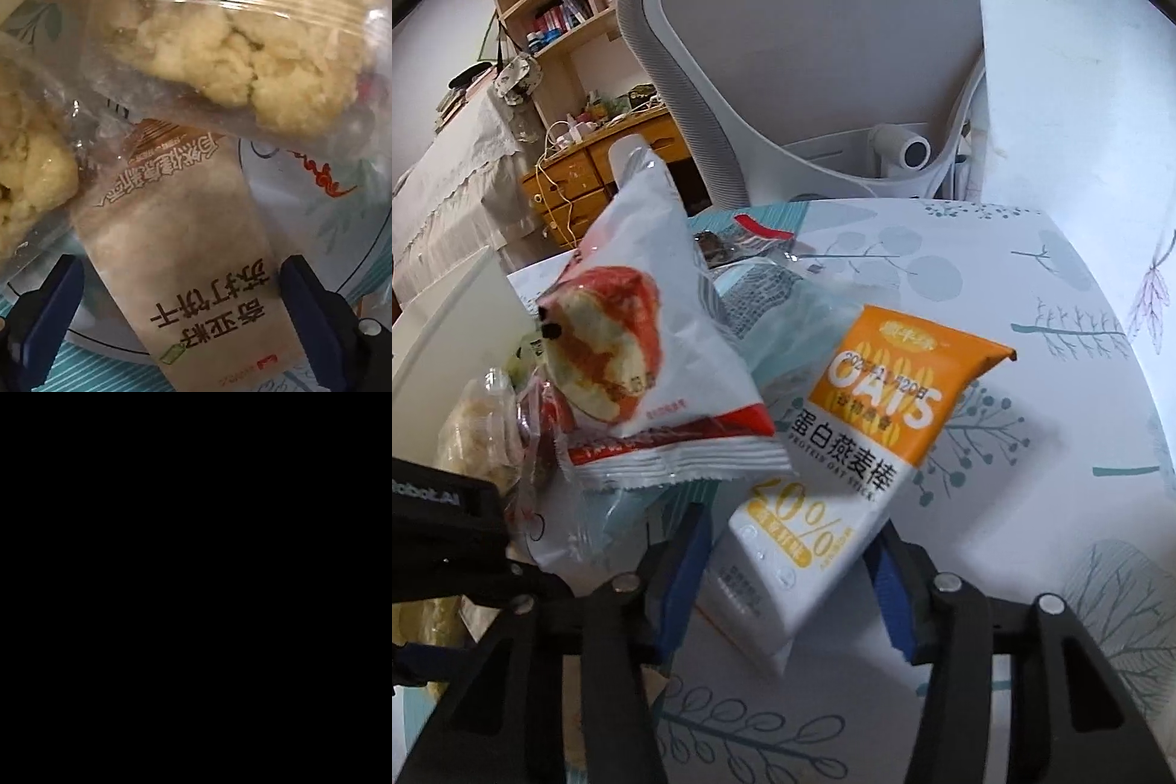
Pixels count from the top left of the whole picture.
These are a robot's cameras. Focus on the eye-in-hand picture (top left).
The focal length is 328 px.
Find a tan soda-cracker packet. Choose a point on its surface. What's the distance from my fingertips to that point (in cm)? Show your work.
Where the fingertips would meet: at (178, 261), depth ≈ 13.1 cm
Tan soda-cracker packet: at (181, 240), depth ≈ 9.0 cm
Forward = object depth - fingertip depth = 9.0 - 13.1 = -4.1 cm
Right of the fingertips ≈ 0.1 cm
Down from the fingertips ≈ -1.7 cm
Total distance = sqrt(forward^2 + right^2 + down^2) = sqrt((-4.1)^2 + 0.1^2 + (-1.7)^2) = 4.4 cm
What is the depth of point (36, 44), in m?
0.076
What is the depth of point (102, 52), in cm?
7.6
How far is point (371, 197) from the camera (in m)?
0.092
